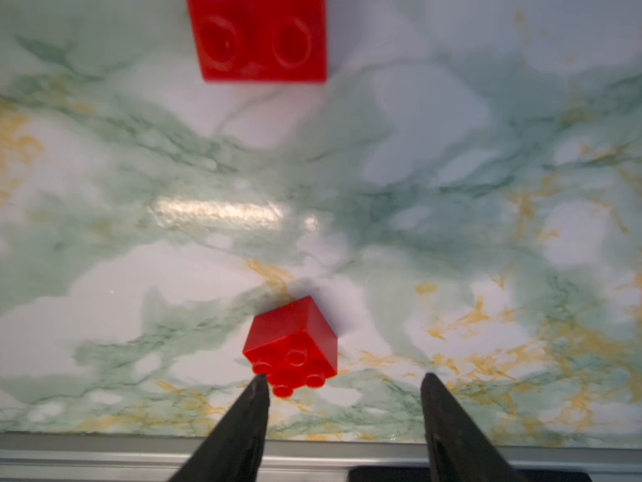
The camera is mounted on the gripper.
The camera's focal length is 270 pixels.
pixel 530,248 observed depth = 110 millimeters
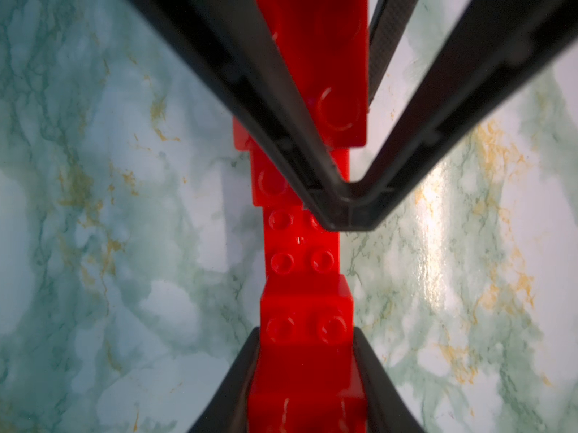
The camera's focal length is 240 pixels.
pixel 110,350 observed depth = 150 millimeters
